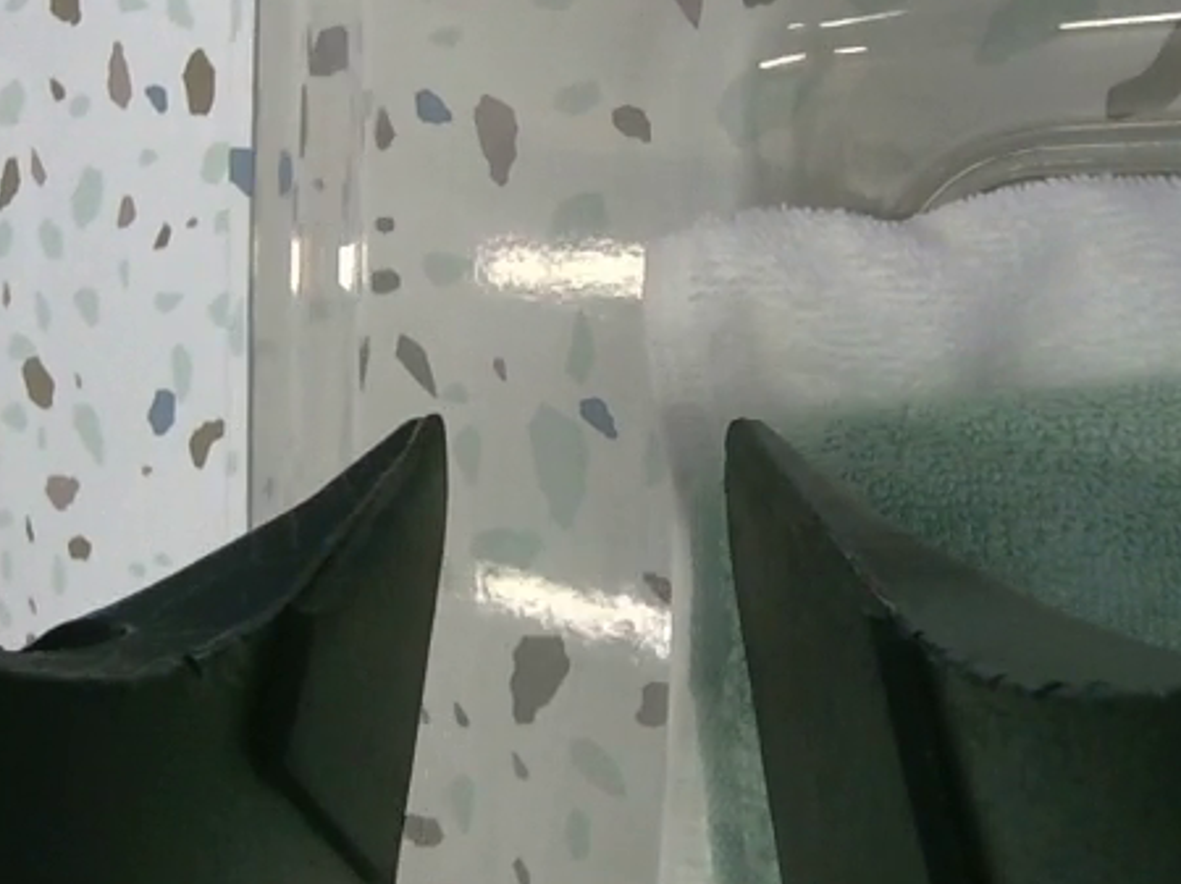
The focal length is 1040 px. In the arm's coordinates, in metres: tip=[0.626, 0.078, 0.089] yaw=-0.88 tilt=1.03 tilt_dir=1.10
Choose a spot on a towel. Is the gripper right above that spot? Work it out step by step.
Towel: pixel (1124, 389)
Spot straight below the gripper: (680, 431)
Gap right in the image ≈ 0.067 m
Gap up in the image ≈ 0.008 m
Image right, in the arm's axes = (cos(yaw), sin(yaw)) = (cos(-0.88), sin(-0.88)) = (0.637, -0.771)
Image up, in the arm's axes = (-sin(yaw), cos(yaw)) = (0.771, 0.637)
Move = gap right × image right + gap up × image up = 0.067 × (0.637, -0.771) + 0.008 × (0.771, 0.637) = (0.049, -0.047) m
New position = tip + move = (0.626, 0.078) + (0.049, -0.047) = (0.675, 0.031) m
Distance to move = √(0.049² + (-0.047)²) = 0.068 m
Lined up (within 0.02 m)? 0.068 ≥ 0.02, so no
